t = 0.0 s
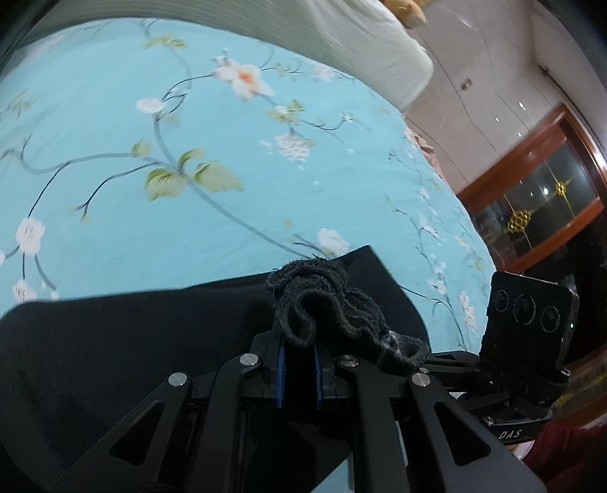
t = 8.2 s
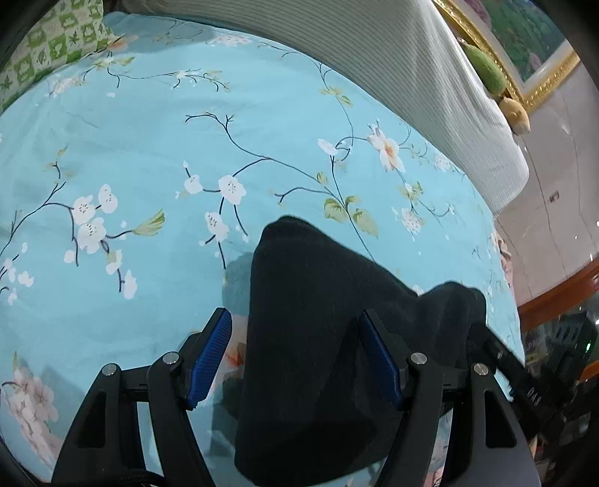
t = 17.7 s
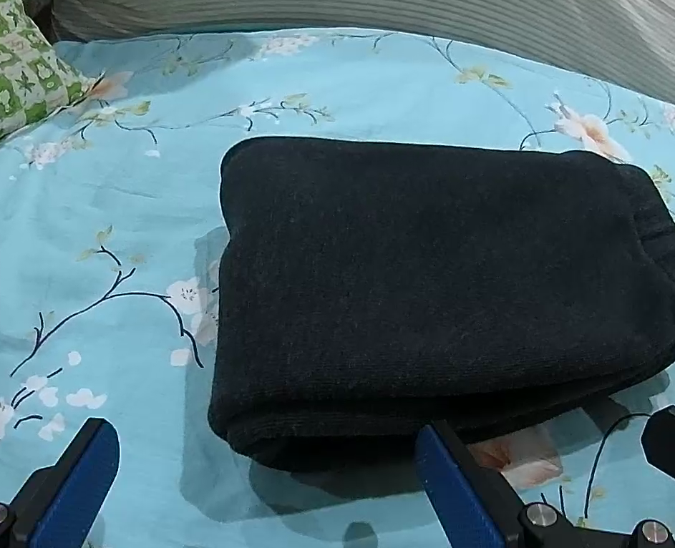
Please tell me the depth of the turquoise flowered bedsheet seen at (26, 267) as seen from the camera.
~217 mm.
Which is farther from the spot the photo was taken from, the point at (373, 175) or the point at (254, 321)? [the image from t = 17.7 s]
The point at (373, 175).
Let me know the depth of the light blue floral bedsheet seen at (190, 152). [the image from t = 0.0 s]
~174 mm.
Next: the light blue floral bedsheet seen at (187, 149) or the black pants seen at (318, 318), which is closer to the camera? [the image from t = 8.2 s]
The black pants.
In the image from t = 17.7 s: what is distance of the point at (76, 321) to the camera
~192 mm.
